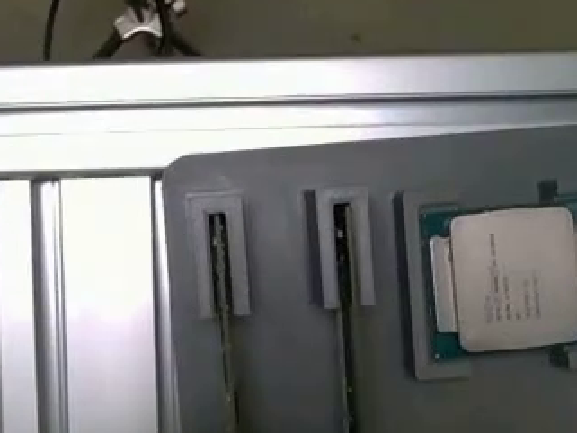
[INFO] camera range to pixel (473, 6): 114.9 cm.
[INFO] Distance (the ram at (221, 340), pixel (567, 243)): 10.8 cm.
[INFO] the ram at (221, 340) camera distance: 20.9 cm.
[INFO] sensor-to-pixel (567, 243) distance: 22.3 cm.
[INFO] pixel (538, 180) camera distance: 23.3 cm.
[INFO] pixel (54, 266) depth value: 23.0 cm.
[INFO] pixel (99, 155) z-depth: 23.0 cm.
